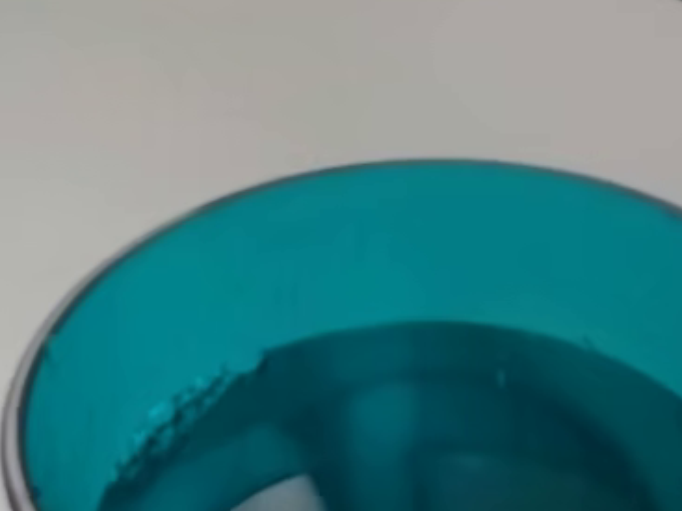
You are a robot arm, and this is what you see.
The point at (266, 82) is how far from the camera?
Close to 37.9cm.
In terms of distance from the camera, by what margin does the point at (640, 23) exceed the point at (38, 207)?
Looks like 8.2cm.
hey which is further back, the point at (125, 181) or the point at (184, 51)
The point at (184, 51) is the farther one.
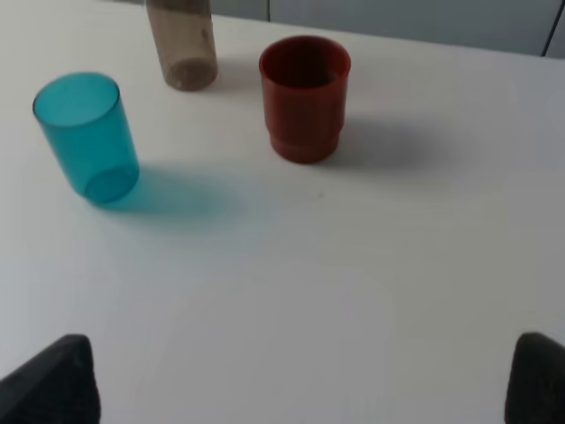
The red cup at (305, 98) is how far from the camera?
Close to 45.3cm.
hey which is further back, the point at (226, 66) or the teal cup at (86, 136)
The point at (226, 66) is the farther one.
